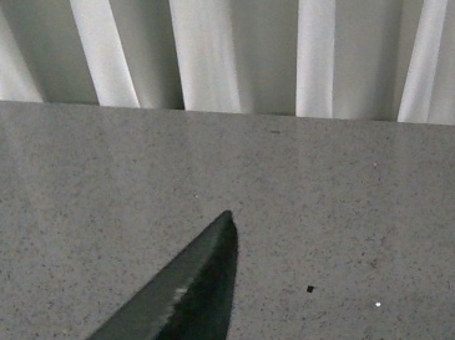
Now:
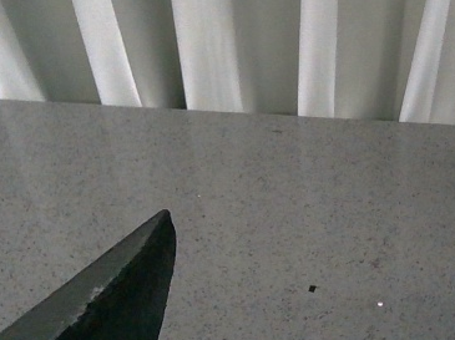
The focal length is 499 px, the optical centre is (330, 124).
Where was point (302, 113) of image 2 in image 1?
[300, 114]
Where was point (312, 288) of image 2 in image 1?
[310, 288]
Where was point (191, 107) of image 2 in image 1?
[189, 108]
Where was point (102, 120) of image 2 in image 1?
[100, 121]
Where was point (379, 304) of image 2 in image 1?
[377, 304]
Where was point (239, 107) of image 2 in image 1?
[238, 108]
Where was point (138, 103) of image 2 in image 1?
[137, 104]
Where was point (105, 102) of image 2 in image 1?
[103, 103]
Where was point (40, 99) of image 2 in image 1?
[38, 100]
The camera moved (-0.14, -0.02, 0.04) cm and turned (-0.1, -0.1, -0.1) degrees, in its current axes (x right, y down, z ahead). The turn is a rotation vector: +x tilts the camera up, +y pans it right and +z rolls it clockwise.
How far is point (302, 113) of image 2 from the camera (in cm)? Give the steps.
In image 1: (300, 114)
Lens distortion: small
With the camera's turn undone = (300, 114) rotated by (0.1, 0.1, 0.1) degrees = (301, 113)
Disparity in x = 301 − 302 = -1 px, too small to triangulate
Estimated depth ≈ 67.0 cm
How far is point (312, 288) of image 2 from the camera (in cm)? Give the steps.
In image 1: (310, 288)
Lens distortion: small
With the camera's turn undone = (310, 288) rotated by (0.1, 0.1, 0.1) degrees = (311, 287)
Disparity in x = 311 − 312 = -1 px, too small to triangulate
Estimated depth ≈ 42.7 cm
